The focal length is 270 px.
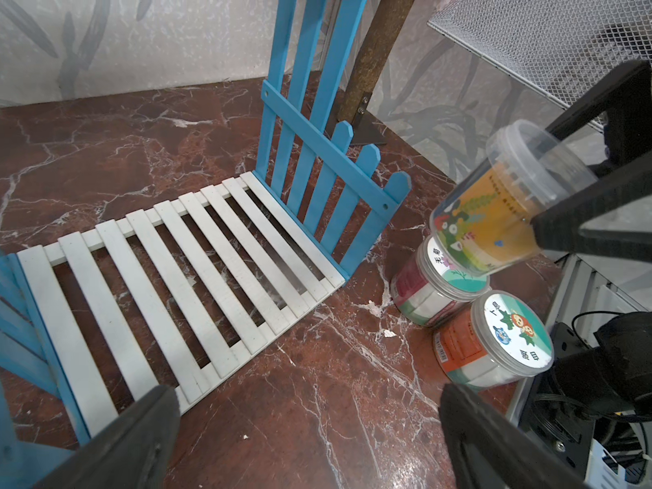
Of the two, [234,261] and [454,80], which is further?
[454,80]

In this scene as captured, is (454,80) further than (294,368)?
Yes

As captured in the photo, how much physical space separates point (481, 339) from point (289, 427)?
21.1 centimetres

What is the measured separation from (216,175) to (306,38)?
0.227m

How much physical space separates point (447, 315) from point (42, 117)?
0.612 m

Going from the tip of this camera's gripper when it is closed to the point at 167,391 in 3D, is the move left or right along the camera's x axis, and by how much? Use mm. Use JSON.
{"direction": "left", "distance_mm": 46}

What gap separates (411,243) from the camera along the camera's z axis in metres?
0.460

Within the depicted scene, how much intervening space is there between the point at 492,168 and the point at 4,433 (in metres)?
0.251

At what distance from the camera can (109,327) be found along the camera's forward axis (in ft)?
0.774

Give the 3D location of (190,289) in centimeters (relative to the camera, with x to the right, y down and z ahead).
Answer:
(-14.3, 4.4, 27.9)

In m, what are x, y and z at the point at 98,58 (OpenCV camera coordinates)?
(-0.376, -0.286, 0.425)

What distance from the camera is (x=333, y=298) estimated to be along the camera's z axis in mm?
353

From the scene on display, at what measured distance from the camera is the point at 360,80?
0.531 metres

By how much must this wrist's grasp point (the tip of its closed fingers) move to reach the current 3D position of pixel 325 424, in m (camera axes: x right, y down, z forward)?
(0.005, 0.115, 0.174)

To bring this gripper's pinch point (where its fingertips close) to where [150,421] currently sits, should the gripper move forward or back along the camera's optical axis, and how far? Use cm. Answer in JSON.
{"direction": "back", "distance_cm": 1.8}

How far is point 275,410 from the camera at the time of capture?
261 mm

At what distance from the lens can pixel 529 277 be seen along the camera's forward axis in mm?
505

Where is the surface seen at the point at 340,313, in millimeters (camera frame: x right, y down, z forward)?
(16, 81, 344)

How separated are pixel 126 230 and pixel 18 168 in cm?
16.9

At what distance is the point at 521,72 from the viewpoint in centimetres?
44.3

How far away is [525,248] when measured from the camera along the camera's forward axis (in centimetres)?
15.4

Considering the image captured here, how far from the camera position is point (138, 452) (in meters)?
0.073

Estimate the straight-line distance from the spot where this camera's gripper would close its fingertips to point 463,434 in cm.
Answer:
4.8

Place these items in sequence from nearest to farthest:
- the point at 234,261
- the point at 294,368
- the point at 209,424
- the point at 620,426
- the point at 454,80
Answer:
the point at 209,424 < the point at 294,368 < the point at 234,261 < the point at 620,426 < the point at 454,80

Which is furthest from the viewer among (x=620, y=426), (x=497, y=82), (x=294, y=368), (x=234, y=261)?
(x=497, y=82)

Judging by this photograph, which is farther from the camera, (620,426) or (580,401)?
(620,426)

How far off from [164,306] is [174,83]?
449 millimetres
